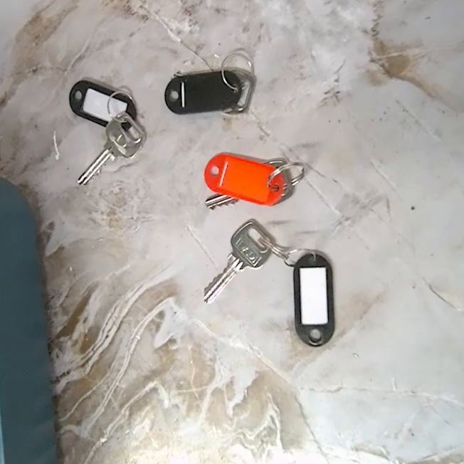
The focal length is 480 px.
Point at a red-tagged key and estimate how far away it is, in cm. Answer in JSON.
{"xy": [246, 178], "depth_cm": 27.9}
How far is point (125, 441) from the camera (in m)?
0.299
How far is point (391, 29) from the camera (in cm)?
26.5
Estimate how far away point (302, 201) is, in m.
0.275
